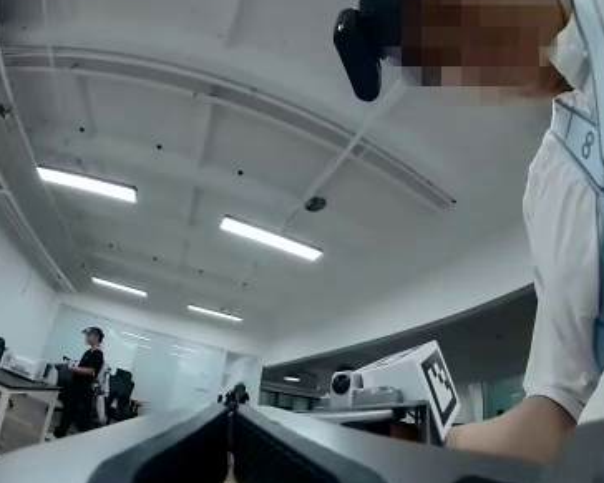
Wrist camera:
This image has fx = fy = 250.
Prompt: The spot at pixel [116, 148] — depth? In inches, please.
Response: approximately 96.8 in

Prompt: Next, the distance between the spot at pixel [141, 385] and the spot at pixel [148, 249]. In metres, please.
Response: approximately 2.917 m

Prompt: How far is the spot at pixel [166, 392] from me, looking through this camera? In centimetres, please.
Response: approximately 405.7 cm

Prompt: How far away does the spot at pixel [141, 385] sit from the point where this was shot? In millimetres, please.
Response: approximately 3839 mm

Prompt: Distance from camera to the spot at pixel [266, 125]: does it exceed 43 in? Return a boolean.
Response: true

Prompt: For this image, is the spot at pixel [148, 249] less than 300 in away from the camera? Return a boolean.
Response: true

